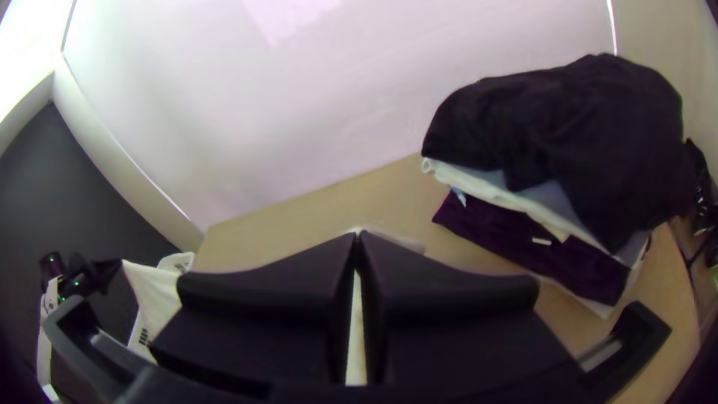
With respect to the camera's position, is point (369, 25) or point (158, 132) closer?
point (369, 25)

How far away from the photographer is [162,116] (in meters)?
0.698

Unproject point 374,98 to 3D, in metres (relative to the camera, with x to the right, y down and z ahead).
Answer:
(0.036, -0.179, 0.611)

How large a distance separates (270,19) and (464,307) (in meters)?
0.636

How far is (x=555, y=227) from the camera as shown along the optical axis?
8.33 inches

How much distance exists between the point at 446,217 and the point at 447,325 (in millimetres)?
367

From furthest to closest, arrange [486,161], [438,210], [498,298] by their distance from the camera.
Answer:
1. [438,210]
2. [486,161]
3. [498,298]

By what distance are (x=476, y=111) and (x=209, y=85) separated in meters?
0.687

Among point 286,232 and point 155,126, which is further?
point 155,126

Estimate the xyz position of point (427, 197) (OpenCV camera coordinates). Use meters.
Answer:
(0.125, 0.048, 0.461)

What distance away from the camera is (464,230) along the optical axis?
1.155ft

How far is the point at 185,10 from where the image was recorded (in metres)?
0.463

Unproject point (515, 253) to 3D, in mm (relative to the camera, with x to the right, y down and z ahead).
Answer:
(202, 107, 277)

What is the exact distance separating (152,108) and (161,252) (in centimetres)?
117.5

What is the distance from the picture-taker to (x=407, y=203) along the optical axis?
1.564 ft

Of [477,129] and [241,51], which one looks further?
[241,51]

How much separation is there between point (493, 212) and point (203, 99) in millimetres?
777

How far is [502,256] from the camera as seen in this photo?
0.980 feet

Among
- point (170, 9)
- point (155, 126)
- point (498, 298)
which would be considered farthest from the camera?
point (155, 126)

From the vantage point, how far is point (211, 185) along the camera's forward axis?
89.5cm

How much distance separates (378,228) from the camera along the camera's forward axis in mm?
469

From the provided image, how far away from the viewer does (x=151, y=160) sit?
2.797ft

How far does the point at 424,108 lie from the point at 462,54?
0.543 ft
